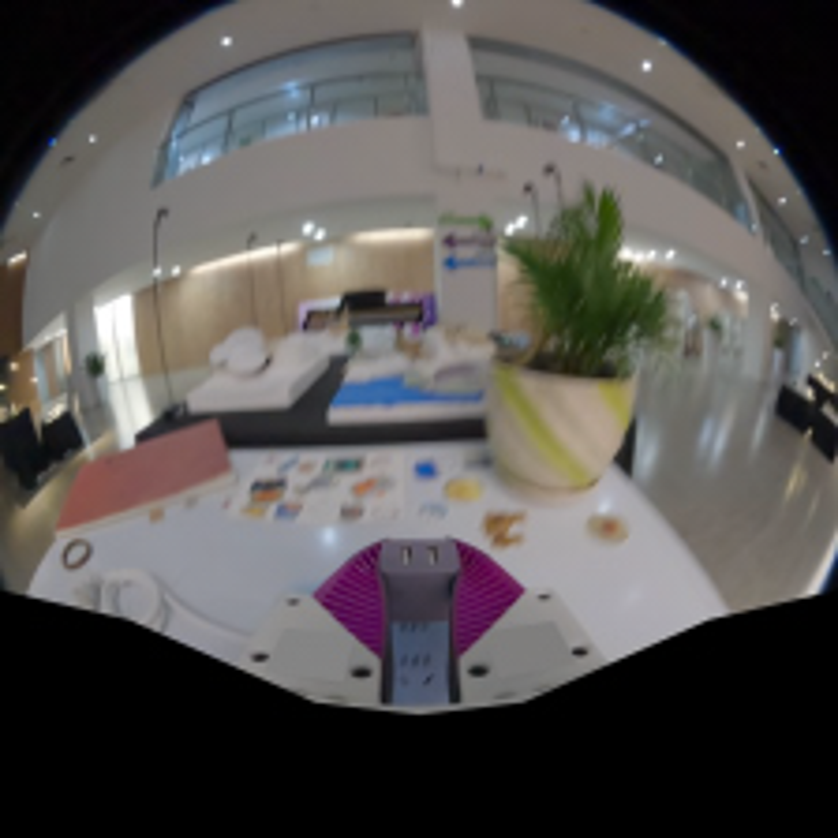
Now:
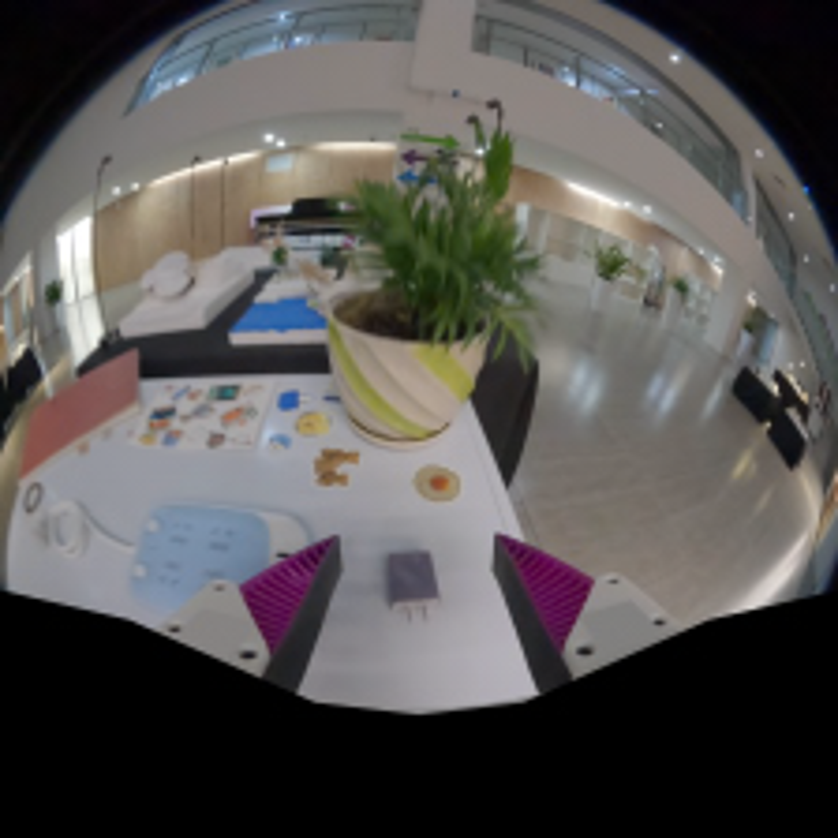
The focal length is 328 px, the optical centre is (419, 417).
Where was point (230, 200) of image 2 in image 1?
[275, 293]
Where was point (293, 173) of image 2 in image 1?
[335, 267]
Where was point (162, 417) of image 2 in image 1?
[268, 488]
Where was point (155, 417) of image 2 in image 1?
[257, 488]
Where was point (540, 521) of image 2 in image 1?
hidden
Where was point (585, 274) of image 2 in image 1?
hidden
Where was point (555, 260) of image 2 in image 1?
hidden
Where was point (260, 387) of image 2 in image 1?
[387, 458]
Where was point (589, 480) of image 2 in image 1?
hidden
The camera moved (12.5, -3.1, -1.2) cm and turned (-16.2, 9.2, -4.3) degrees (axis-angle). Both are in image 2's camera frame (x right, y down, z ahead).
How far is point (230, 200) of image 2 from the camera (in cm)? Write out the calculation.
Same point in image 1: (275, 293)
Lens distortion: too large to triangulate
Depth by eye ≈ 361.0 cm
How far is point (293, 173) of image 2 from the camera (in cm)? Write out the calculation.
Same point in image 1: (335, 267)
Lens distortion: too large to triangulate
Depth by eye ≈ 361.2 cm
